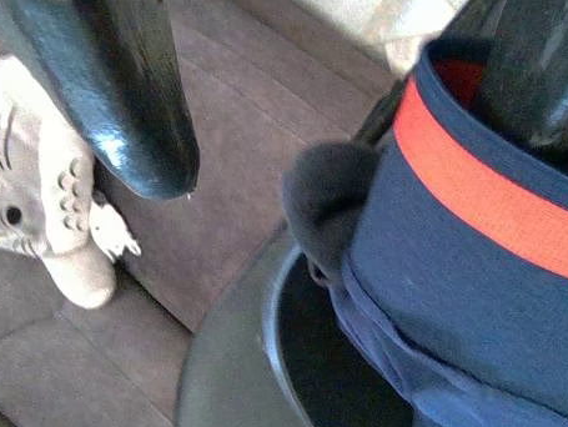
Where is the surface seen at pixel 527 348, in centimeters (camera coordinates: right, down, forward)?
(5.5, 3.1, 10.7)

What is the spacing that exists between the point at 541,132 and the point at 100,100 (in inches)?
2.64

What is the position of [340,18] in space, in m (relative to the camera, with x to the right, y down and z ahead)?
(0.102, -0.352, 0.882)

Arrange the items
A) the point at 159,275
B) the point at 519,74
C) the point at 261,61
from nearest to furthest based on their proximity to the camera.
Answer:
the point at 519,74, the point at 261,61, the point at 159,275

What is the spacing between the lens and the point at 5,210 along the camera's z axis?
2.309ft

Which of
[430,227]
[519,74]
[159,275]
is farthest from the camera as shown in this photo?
[159,275]

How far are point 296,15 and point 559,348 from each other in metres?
0.78

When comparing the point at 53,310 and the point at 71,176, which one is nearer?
the point at 71,176

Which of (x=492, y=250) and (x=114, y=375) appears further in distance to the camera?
(x=114, y=375)

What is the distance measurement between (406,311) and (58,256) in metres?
0.80

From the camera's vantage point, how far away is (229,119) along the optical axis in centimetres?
62.1

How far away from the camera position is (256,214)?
2.077 feet

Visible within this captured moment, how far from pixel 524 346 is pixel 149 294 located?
0.85m

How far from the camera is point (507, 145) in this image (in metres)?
0.08

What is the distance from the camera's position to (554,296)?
92mm

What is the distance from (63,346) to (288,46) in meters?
0.61

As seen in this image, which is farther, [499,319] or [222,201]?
[222,201]

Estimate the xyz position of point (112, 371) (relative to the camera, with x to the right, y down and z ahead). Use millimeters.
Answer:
(-282, 262, 838)

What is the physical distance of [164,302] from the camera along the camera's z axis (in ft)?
2.86

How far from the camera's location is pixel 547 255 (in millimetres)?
84

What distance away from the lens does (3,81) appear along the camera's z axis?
624mm

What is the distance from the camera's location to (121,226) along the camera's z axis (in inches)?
31.09
